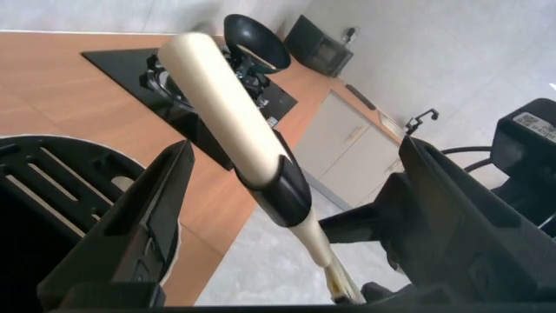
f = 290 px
[request] Quick one: depth of the point at column 398, row 107? Answer in a sentence.
[reply] It's about 2.24m away.
[request] What's the depth to the point at column 137, row 83? Answer in a sentence.
[reply] It's 0.68m away.
[request] camera to the point at column 529, row 46 distance pls
Tell me briefly.
[reply] Looks like 1.86m.
[request] Please report the distance between the lens and the point at column 499, row 97. Answer in a sentence.
[reply] It's 2.02m away.
[request] Please tell me the depth of the point at column 323, row 124 as seen from the camera. Answer in a sentence.
[reply] I'd estimate 2.12m.
[request] Compute the depth of the point at column 461, row 100 in camera coordinates. Tell me briefly.
[reply] Roughly 2.10m.
